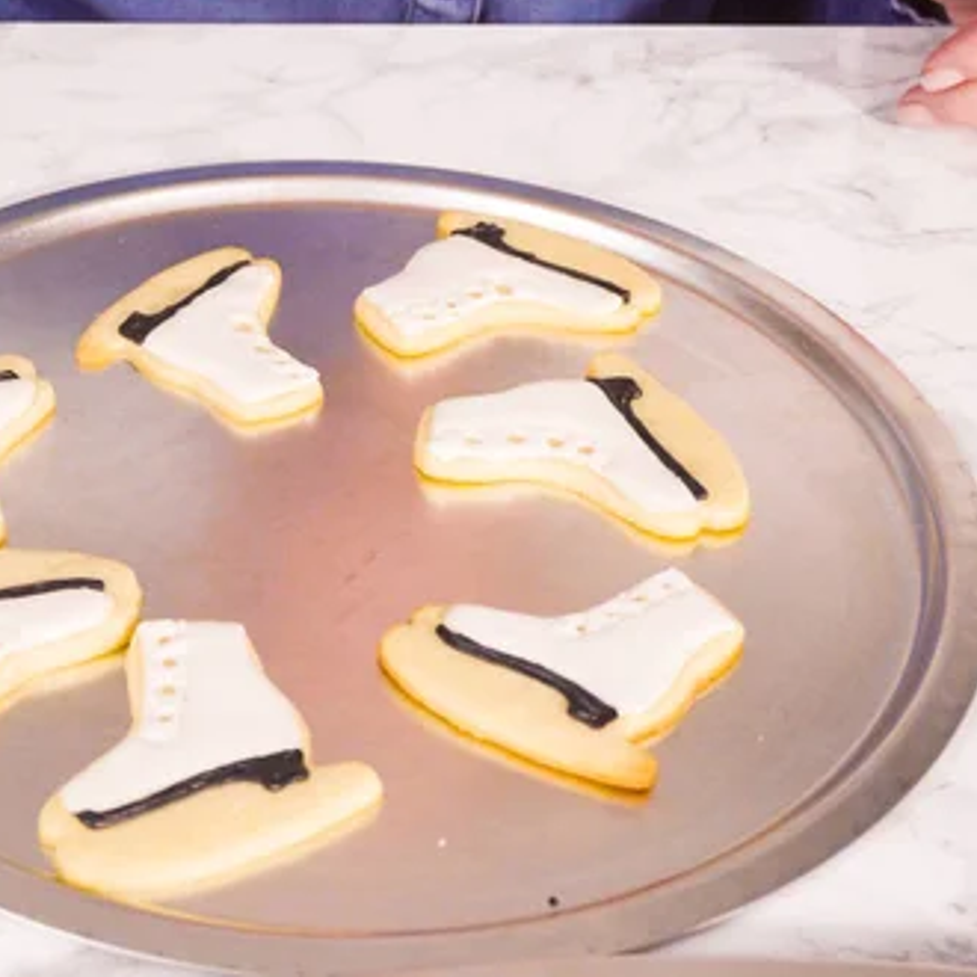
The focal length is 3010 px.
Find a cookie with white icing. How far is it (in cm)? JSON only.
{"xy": [569, 673], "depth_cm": 80.0}
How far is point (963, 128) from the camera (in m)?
1.034
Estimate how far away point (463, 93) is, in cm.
105.5
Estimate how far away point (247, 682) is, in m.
0.798
